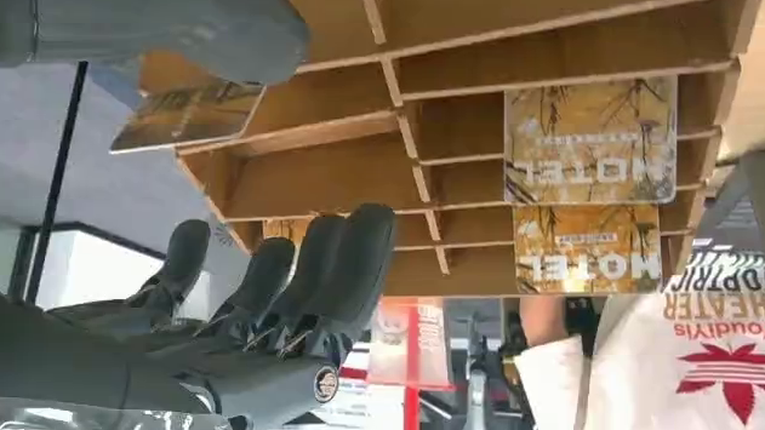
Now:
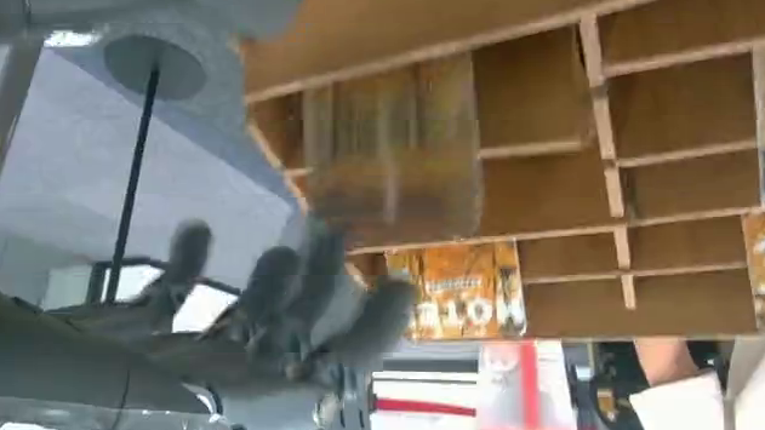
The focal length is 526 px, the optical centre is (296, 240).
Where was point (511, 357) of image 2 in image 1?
[401, 320]
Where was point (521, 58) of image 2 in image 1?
[356, 80]
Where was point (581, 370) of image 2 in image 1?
[492, 341]
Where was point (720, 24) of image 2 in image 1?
[472, 72]
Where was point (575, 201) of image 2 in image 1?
[398, 188]
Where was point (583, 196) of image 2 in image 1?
[403, 185]
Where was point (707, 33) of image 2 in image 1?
[464, 77]
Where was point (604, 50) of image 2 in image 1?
[400, 83]
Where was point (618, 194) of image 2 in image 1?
[424, 185]
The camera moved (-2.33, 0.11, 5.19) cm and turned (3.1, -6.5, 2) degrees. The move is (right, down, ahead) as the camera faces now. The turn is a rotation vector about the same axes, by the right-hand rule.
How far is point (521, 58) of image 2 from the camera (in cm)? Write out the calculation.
Match in image 1: (356, 80)
Lens distortion: small
With the camera's turn undone = (356, 80) rotated by (-3.1, 6.5, -2) degrees = (411, 105)
Disparity in x = 411 - 521 = -110 px
Pixels from centre = 411 - 296 = 115 px
Depth = (focal length · move right - pixels from centre · move ahead) / disparity = (526 · (-2.33) - 115 · 5.19) / (-110) = (-1225.58 - 596.85) / (-110) = -1822.43 / (-110) = 16.6 cm
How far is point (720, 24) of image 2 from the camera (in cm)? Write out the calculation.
Match in image 1: (472, 72)
Lens distortion: small
With the camera's turn undone = (472, 72) rotated by (-3.1, 6.5, -2) degrees = (532, 89)
Disparity in x = 532 - 720 = -188 px
Pixels from centre = 532 - 296 = 236 px
Depth = (focal length · move right - pixels from centre · move ahead) / disparity = (526 · (-2.33) - 236 · 5.19) / (-188) = (-1225.58 - 1224.84) / (-188) = -2450.42 / (-188) = 13.0 cm
